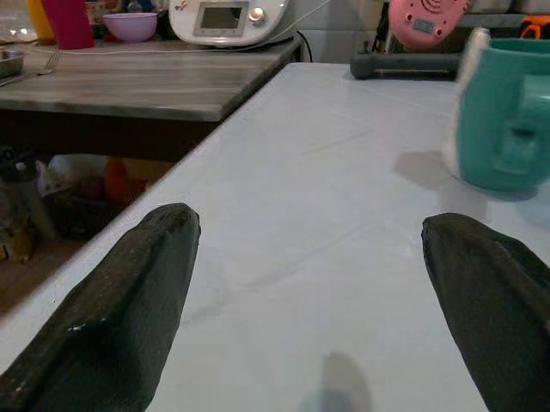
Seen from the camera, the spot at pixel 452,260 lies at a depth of nine centimetres.
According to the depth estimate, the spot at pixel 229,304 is seventeen centimetres from the camera.
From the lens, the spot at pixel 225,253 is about twenty centimetres away.
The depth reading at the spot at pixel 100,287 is six centimetres.
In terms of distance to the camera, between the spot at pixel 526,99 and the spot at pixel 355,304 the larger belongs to the spot at pixel 526,99.
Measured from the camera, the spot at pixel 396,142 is thirty-four centimetres away.
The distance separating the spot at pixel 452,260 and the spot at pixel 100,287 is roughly eight centimetres.
